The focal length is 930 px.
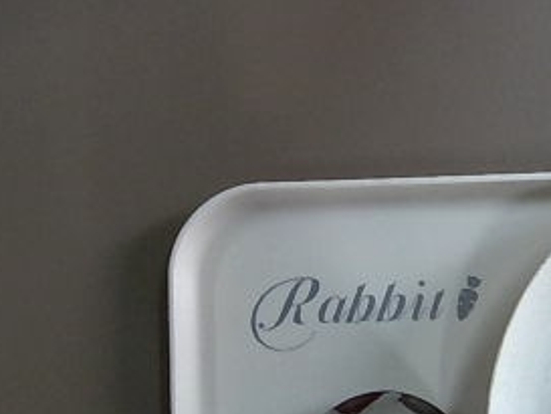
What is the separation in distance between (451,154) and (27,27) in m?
0.174

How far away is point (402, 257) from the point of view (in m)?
0.351

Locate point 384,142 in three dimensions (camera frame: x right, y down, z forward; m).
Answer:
(0.042, -0.025, 0.358)

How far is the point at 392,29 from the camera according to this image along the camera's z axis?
363 mm

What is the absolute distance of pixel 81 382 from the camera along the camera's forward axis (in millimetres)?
357

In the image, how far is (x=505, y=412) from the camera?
32.5 centimetres

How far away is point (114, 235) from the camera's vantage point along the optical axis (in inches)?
14.28

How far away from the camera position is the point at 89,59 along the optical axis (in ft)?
1.217

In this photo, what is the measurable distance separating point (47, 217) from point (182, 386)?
0.085 metres

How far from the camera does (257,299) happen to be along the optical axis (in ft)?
1.160

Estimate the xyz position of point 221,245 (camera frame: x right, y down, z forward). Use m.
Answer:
(-0.021, 0.015, 0.356)

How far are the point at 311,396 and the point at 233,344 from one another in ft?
0.117

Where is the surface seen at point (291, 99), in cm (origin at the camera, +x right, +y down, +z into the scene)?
(0.6, -4.2, 36.3)

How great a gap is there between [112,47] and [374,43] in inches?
4.06

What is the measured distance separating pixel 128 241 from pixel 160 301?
2.7 centimetres

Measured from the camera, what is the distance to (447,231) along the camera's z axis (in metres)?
0.351

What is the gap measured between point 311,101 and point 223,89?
0.115 feet

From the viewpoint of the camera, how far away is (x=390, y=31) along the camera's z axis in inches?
14.30
